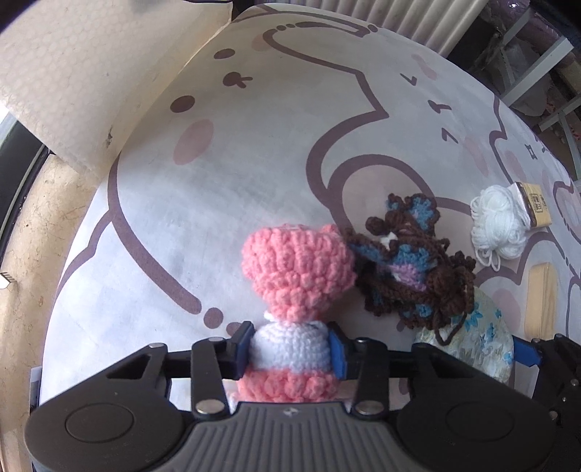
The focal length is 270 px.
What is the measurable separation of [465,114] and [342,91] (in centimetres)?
17.4

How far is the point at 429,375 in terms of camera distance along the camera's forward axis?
72mm

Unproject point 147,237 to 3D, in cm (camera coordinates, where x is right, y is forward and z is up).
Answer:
(-10.4, 17.9, 2.0)

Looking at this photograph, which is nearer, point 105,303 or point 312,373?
point 312,373

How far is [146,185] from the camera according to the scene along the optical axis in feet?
0.61

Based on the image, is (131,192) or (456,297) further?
(131,192)

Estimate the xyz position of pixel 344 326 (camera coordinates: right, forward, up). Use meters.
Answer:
(0.038, 0.179, -0.042)

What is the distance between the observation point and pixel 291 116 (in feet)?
0.69

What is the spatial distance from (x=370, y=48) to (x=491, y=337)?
13.50 inches

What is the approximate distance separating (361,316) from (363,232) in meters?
0.06

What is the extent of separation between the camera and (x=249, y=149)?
0.20 meters

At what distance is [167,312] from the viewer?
169mm

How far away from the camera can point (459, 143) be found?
23.5 cm

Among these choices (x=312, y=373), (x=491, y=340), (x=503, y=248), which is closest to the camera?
(x=312, y=373)

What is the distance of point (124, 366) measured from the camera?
7.6 cm

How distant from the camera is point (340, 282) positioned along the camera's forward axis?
13.1cm

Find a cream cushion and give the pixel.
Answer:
[91,73]

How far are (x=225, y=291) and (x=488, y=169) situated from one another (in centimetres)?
30.7
